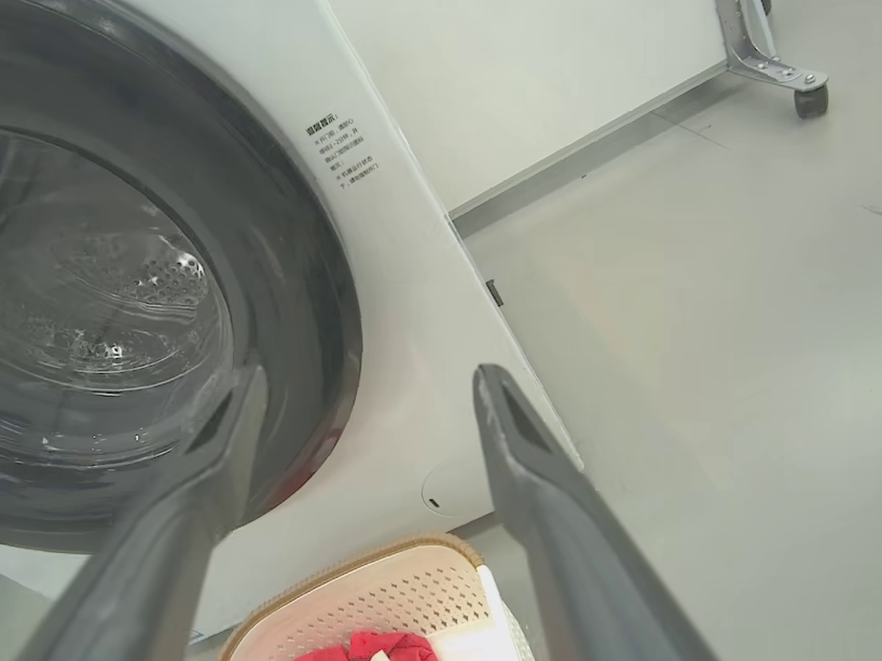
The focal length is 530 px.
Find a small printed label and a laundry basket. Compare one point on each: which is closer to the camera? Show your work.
Small printed label: at (338, 136), depth ≈ 33.7 cm
Laundry basket: at (418, 589), depth ≈ 51.6 cm
Comparison: 33.7 < 51.6
Answer: small printed label
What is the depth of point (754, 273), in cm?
66.6
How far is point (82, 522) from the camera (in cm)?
49.5
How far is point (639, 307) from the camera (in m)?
0.732
